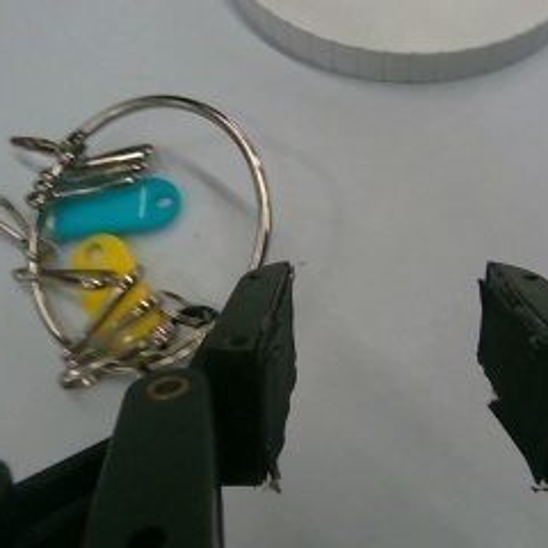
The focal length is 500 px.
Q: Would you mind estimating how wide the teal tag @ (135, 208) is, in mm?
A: Just about 14 mm.
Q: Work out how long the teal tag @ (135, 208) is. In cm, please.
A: It's about 4.5 cm long.
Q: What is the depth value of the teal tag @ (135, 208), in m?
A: I'd estimate 0.171 m.
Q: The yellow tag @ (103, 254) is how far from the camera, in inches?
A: Somewhere near 6.6 in.
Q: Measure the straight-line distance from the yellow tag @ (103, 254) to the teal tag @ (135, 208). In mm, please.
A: Around 19 mm, point to point.
